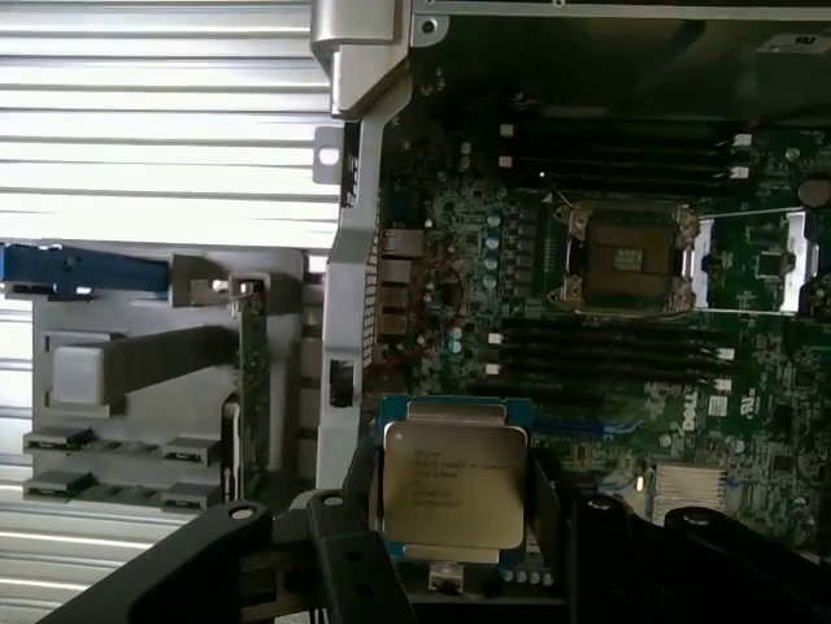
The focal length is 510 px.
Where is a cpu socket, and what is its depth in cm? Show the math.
Pixel: (632, 265)
Edges: (566, 257), (700, 260)
Size in pixels = √((700 - 566)² + (260 - 257)²) = 134 px
True size ≈ 8.6 cm
Depth = focal length · true size / size in pixels = 510 · 8.6 / 134 = 32.7 cm
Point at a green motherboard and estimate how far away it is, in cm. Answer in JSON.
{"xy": [694, 399], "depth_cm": 34.9}
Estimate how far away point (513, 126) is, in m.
0.334
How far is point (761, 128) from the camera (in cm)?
33.6
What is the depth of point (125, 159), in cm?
39.0
